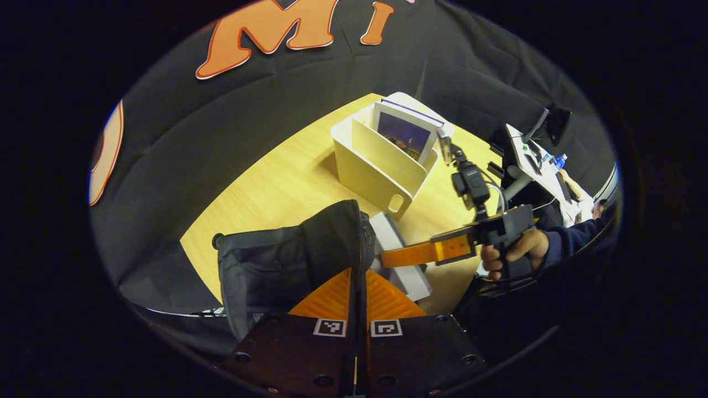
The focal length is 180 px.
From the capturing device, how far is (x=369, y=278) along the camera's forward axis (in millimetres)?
121

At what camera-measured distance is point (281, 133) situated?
522 mm

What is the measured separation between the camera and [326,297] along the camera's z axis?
9.4 cm

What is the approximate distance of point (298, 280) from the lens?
31.3 centimetres

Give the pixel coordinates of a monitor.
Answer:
[561, 125]

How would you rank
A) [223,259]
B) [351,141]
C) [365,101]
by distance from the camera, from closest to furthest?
[223,259]
[351,141]
[365,101]

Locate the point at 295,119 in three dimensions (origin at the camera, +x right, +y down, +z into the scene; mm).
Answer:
(-194, -322, 517)

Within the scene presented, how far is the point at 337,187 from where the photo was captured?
493 millimetres

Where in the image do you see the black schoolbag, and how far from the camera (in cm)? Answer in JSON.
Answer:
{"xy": [276, 259], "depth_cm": 32.0}

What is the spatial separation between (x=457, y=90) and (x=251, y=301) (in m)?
1.38

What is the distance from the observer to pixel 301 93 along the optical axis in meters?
0.43

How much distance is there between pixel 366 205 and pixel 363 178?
0.10m

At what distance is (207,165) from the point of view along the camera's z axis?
1.134ft

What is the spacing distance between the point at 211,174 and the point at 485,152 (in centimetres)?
105.2

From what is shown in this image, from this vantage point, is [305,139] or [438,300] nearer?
[438,300]

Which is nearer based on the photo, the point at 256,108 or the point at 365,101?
the point at 256,108

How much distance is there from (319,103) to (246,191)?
43.2 centimetres

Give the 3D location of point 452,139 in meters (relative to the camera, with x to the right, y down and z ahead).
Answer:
(0.433, -0.313, 0.632)

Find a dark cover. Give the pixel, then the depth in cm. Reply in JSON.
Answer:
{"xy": [402, 133], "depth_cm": 37.0}

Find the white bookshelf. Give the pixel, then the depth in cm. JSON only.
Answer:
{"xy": [370, 165], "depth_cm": 33.7}

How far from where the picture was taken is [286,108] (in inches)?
17.37
